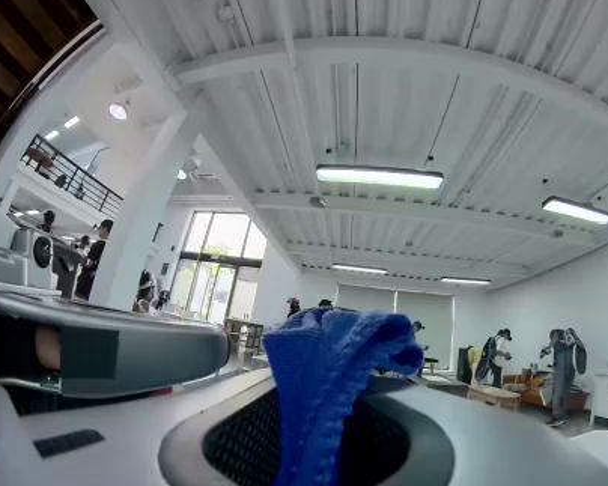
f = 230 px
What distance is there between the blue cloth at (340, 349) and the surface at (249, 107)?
about 2.39 m
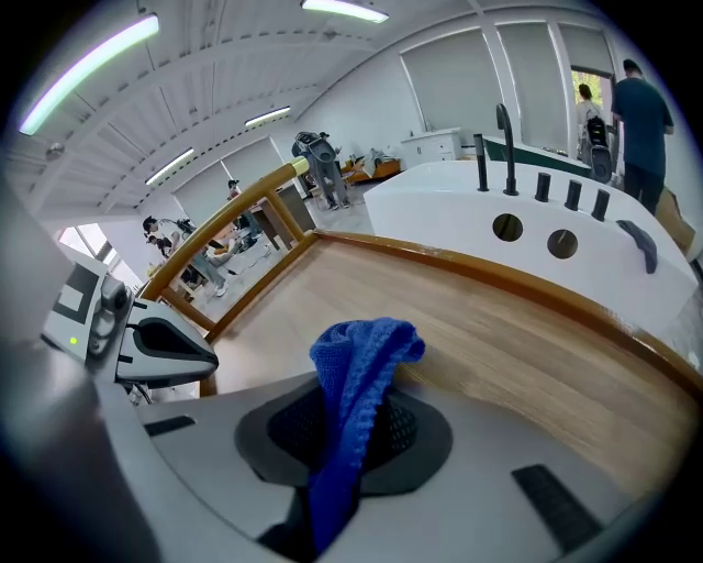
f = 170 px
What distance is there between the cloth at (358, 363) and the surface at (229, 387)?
about 0.18 m
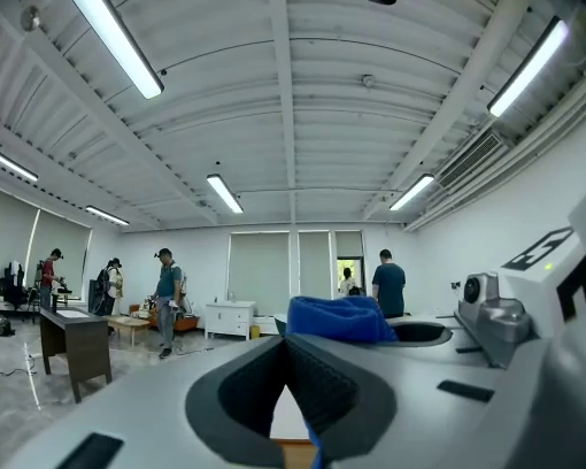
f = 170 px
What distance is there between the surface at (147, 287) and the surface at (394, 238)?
about 6.63 m
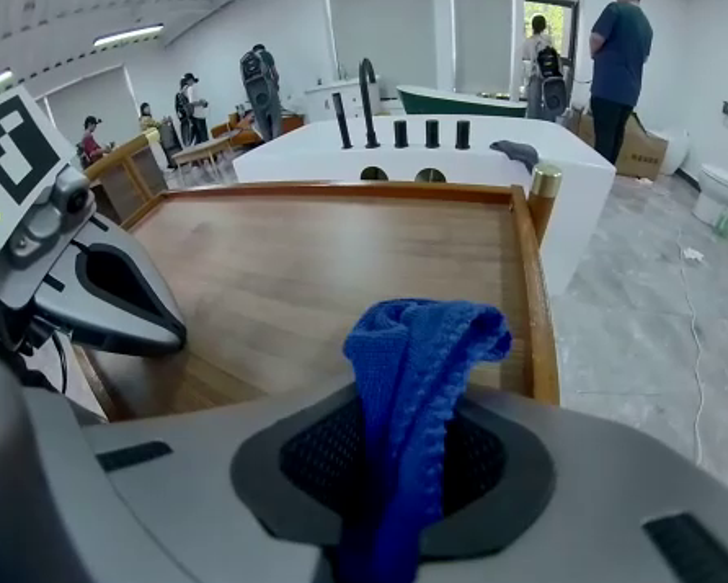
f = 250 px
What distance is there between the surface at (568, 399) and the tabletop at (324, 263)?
about 0.88 m
